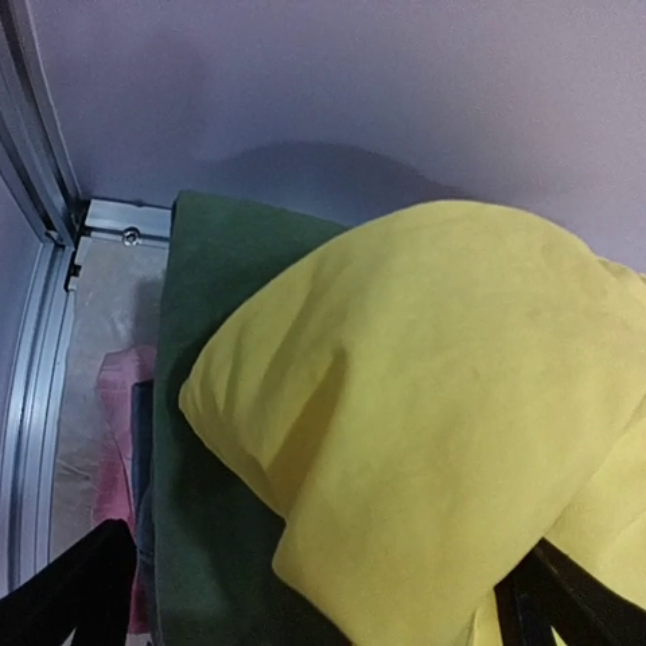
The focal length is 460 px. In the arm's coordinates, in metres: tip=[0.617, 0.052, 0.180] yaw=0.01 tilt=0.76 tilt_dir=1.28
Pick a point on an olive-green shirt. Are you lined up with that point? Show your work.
Olive-green shirt: at (206, 517)
Spot straight below the gripper: (313, 553)
Error right in the image ~ -0.020 m
Error up in the image ~ -0.002 m
Image right, in the arm's axes = (cos(yaw), sin(yaw)) = (cos(0.01), sin(0.01)) = (1.000, 0.010)
Image up, in the arm's axes = (-sin(yaw), cos(yaw)) = (-0.010, 1.000)
Move = error right * image right + error up * image up = -0.020 * (1.000, 0.010) + (-0.002) * (-0.010, 1.000) = (-0.020, -0.002) m
New position = tip + move = (0.617, 0.052) + (-0.020, -0.002) = (0.597, 0.050) m
Length of the move = sqrt((-0.020)**2 + (-0.002)**2) = 0.02010 m
Lined up (within 0.02 m)? 0.02010 >= 0.02, so no
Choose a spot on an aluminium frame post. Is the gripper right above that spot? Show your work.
Aluminium frame post: at (6, 133)
Spot straight below the gripper: (313, 553)
Error right in the image ~ -0.136 m
Error up in the image ~ 0.163 m
Image right, in the arm's axes = (cos(yaw), sin(yaw)) = (cos(0.01), sin(0.01)) = (1.000, 0.010)
Image up, in the arm's axes = (-sin(yaw), cos(yaw)) = (-0.010, 1.000)
Move = error right * image right + error up * image up = -0.136 * (1.000, 0.010) + 0.163 * (-0.010, 1.000) = (-0.138, 0.162) m
New position = tip + move = (0.617, 0.052) + (-0.138, 0.162) = (0.479, 0.214) m
Length of the move = sqrt((-0.138)**2 + 0.162**2) = 0.213 m
Lined up (within 0.02 m)? 0.213 >= 0.02, so no
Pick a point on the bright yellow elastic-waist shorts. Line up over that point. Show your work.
Bright yellow elastic-waist shorts: at (448, 405)
Spot straight below the gripper: (313, 553)
Error right in the image ~ 0.021 m
Error up in the image ~ 0.032 m
Image right, in the arm's axes = (cos(yaw), sin(yaw)) = (cos(0.01), sin(0.01)) = (1.000, 0.010)
Image up, in the arm's axes = (-sin(yaw), cos(yaw)) = (-0.010, 1.000)
Move = error right * image right + error up * image up = 0.021 * (1.000, 0.010) + 0.032 * (-0.010, 1.000) = (0.021, 0.032) m
New position = tip + move = (0.617, 0.052) + (0.021, 0.032) = (0.638, 0.084) m
Length of the move = sqrt(0.021**2 + 0.032**2) = 0.038 m
Lined up before the move (within 0.02 m)? 0.038 >= 0.02, so no
